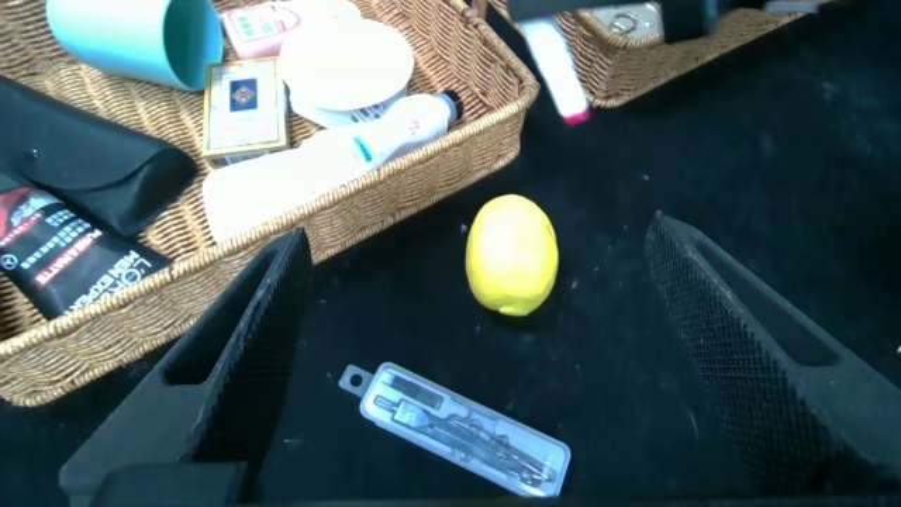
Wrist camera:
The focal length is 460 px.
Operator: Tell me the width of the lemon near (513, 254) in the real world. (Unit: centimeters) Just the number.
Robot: 5.8
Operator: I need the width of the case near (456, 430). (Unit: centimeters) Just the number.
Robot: 3.6
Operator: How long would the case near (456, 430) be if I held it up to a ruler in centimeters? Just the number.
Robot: 14.6
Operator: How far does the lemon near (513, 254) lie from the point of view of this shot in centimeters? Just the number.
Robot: 27.8
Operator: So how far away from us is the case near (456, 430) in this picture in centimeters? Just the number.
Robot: 27.0
